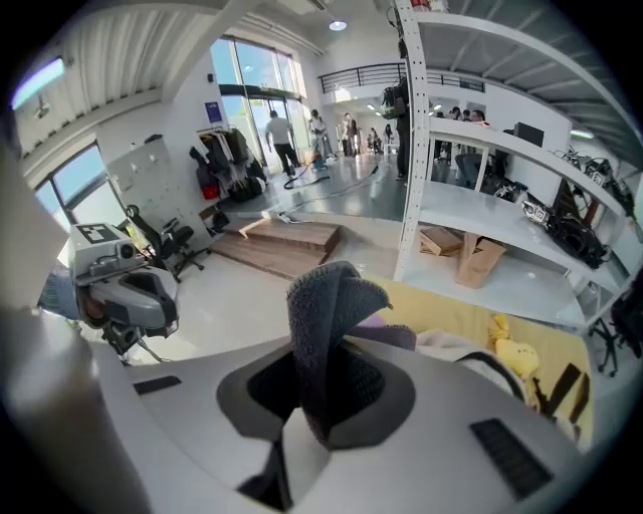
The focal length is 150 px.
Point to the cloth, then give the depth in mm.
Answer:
(332, 322), 75 mm

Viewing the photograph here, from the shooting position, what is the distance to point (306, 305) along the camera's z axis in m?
0.075

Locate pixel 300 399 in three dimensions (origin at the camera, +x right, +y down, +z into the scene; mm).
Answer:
(-13, 89, 78)

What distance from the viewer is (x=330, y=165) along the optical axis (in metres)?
3.882

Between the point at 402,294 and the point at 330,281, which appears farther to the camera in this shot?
the point at 402,294

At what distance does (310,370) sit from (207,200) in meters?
3.263

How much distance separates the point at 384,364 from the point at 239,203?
3.195m

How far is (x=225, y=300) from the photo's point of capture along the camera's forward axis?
4.242 ft

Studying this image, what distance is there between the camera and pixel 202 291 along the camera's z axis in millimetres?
1426

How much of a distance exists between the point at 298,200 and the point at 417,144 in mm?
1821

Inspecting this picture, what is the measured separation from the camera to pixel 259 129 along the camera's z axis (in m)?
3.182

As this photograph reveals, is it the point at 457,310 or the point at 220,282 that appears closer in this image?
the point at 457,310

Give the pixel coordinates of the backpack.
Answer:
(472,352)

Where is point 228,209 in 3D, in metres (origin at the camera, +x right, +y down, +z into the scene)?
(-1.688, -0.954, 2.470)

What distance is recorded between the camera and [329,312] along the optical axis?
0.075 meters

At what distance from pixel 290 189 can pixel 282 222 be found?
1162mm

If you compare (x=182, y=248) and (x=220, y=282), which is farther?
(x=182, y=248)

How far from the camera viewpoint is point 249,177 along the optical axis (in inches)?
105.87

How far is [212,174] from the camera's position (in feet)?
7.314
